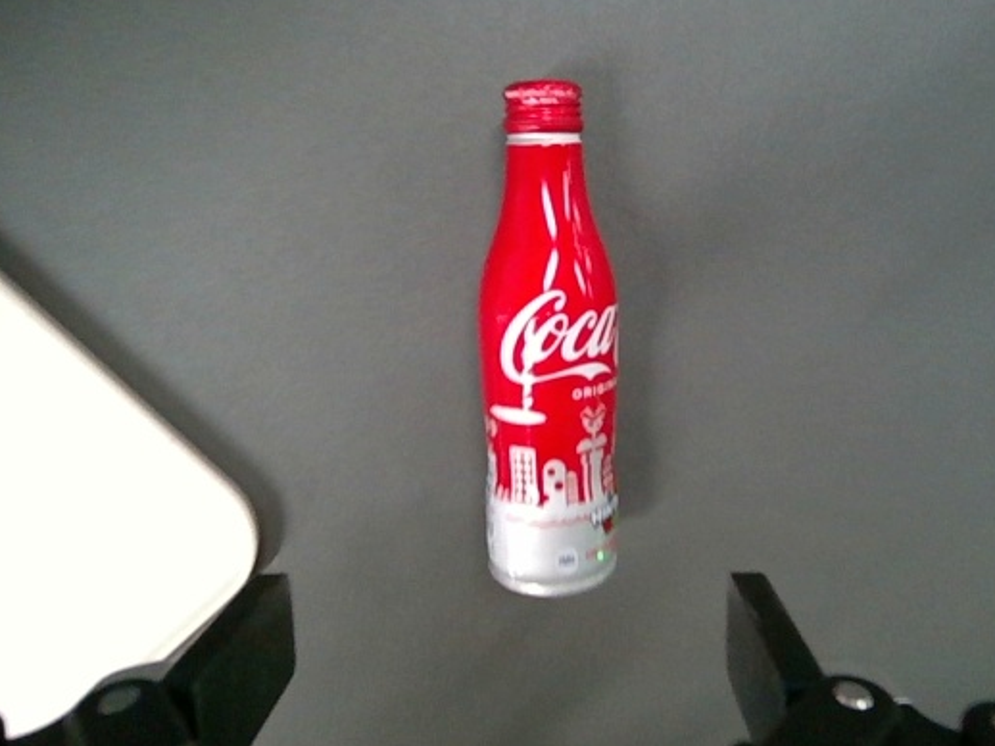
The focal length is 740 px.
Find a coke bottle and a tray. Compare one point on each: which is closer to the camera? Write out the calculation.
Coke bottle: at (550, 375), depth ≈ 25.4 cm
Tray: at (41, 468), depth ≈ 30.1 cm
Compare the depths: 25.4 < 30.1
Closer: coke bottle
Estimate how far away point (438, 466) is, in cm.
31.1
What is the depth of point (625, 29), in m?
0.280
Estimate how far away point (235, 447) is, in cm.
30.5
